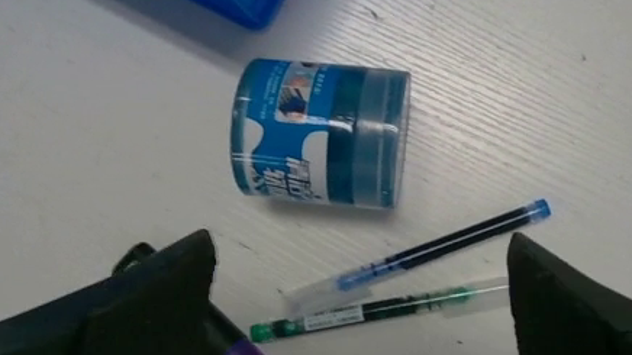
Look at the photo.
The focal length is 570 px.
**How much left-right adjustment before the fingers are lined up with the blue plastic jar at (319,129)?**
Best guess: 0.8 in to the left.

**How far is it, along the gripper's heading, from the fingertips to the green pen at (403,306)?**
Approximately 2.0 in.

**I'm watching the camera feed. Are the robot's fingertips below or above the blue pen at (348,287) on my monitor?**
In the picture, the robot's fingertips are above the blue pen at (348,287).

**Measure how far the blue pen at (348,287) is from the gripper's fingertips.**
Roughly 5.7 in.

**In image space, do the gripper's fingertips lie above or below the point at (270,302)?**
The gripper's fingertips appear above the point at (270,302) in the shot.

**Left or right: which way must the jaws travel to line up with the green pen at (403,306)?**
Hmm, right.

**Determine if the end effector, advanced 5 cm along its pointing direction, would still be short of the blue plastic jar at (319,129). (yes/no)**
Yes.

